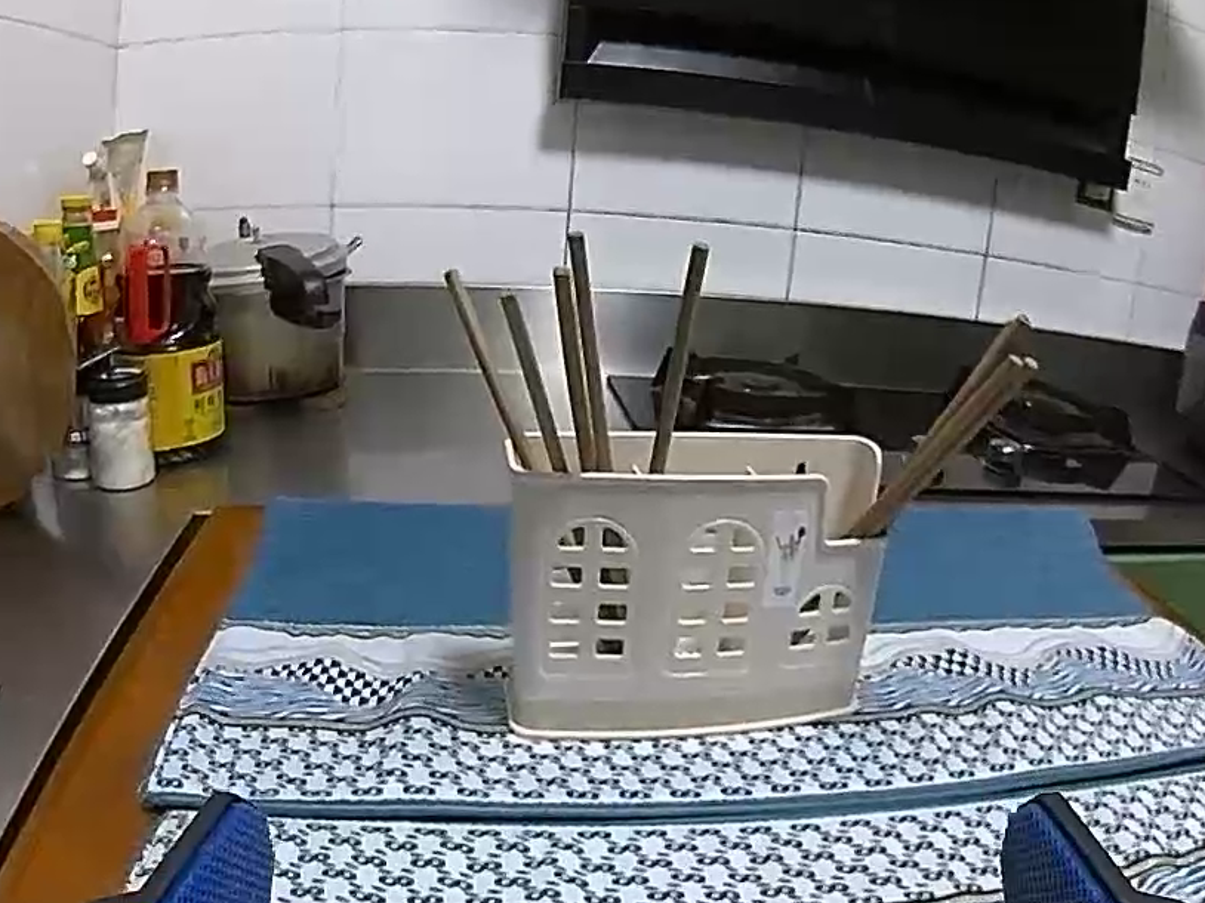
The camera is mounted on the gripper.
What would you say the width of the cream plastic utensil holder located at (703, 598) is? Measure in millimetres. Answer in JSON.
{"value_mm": 187}

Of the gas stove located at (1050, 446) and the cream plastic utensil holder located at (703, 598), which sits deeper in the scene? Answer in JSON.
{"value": "gas stove"}

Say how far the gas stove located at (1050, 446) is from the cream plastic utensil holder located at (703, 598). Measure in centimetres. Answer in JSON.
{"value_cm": 84.7}

